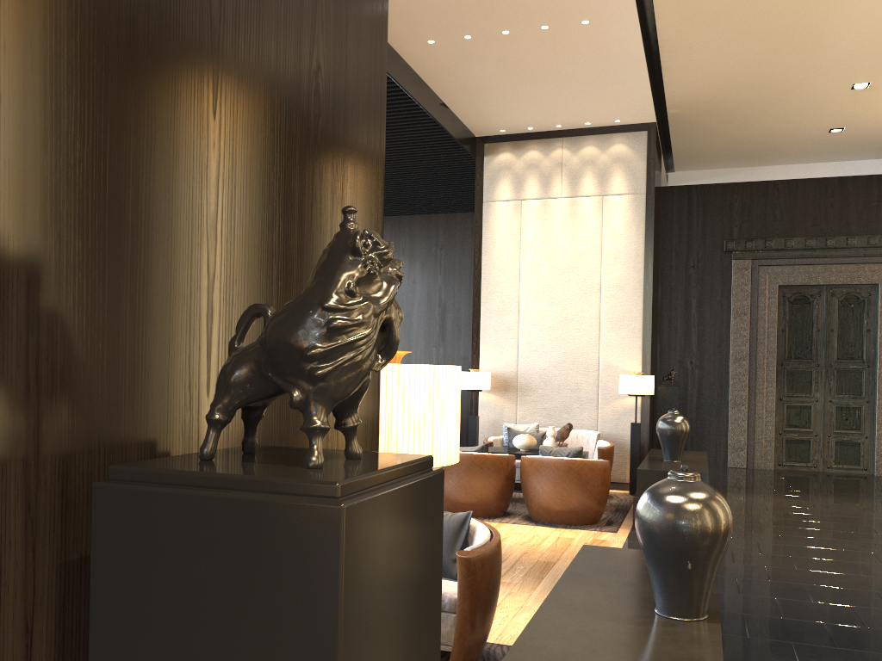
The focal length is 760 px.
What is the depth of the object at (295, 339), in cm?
71.7
